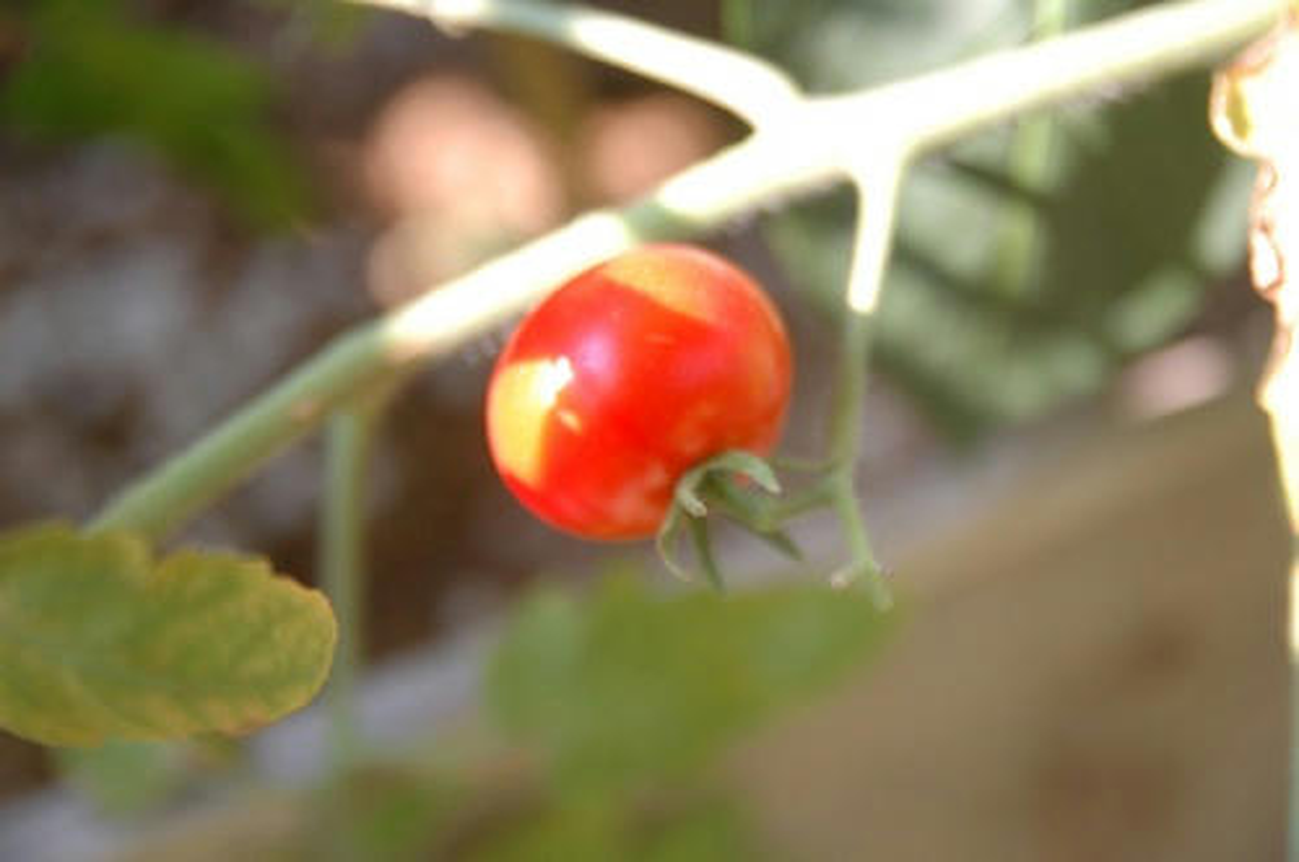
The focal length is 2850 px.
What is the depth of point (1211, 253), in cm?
31.9
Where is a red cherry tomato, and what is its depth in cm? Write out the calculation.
Pixel: (635, 388)
Edges: (507, 484), (759, 289)
Size in the image = √((759 − 507)² + (484 − 289)²) = 319 px
Physical size ≈ 2.5 cm
Distance = focal length × physical size / size in the image = 2850 × 2.5 / 319 = 22.3 cm
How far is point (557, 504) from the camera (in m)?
0.224
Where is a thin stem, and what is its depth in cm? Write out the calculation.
Pixel: (856, 362)
Edges: (845, 585), (882, 154)
Size in the image = √((882 − 845)² + (585 − 154)²) = 433 px
Physical size ≈ 3.5 cm
Distance = focal length × physical size / size in the image = 2850 × 3.5 / 433 = 23.0 cm
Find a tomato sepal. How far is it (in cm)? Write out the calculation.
Pixel: (728, 499)
Edges: (661, 556), (775, 473)
Size in the image = √((775 − 661)² + (556 − 473)²) = 141 px
Physical size ≈ 1.1 cm
Distance = focal length × physical size / size in the image = 2850 × 1.1 / 141 = 22.2 cm
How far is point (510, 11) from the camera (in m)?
0.253
